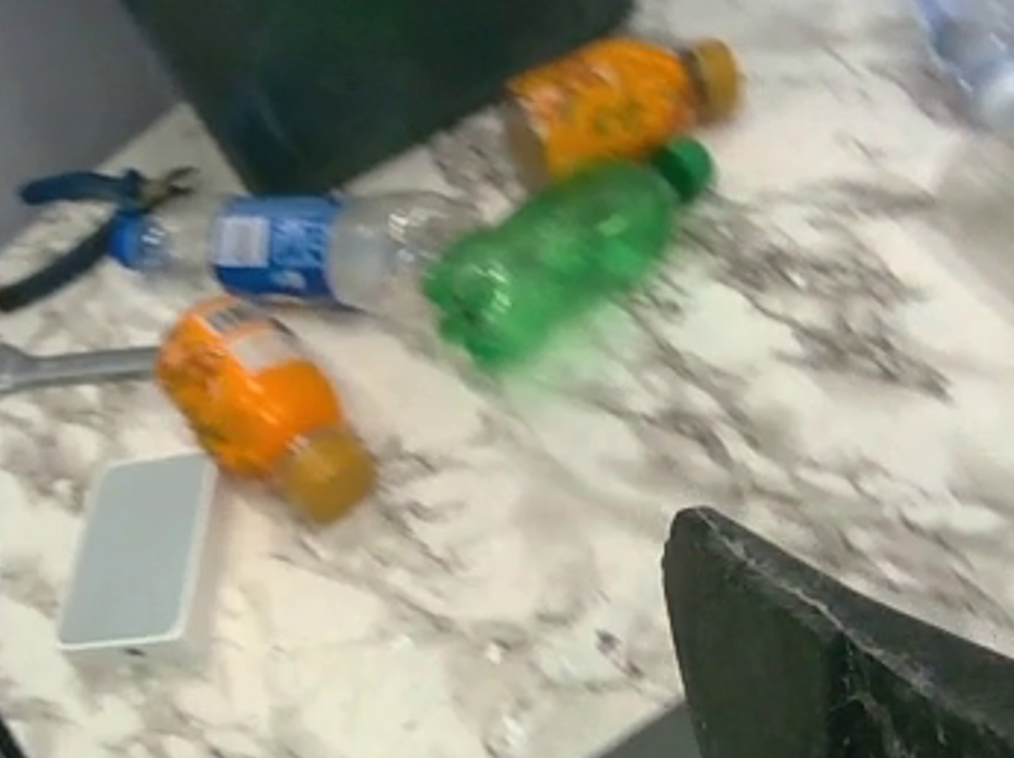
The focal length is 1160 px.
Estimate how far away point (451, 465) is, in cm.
53.3
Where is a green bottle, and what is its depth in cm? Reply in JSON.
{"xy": [589, 233], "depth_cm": 52.6}
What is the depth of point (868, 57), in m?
0.599
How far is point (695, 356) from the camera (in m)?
0.520
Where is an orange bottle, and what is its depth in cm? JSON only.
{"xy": [257, 401], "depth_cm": 52.2}
